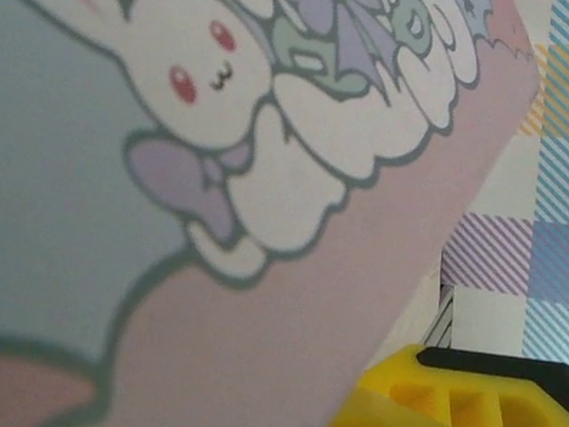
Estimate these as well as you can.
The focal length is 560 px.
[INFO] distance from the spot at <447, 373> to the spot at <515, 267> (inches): 20.9
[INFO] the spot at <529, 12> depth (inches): 21.4
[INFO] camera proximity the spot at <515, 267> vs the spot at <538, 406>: spot at <538, 406>
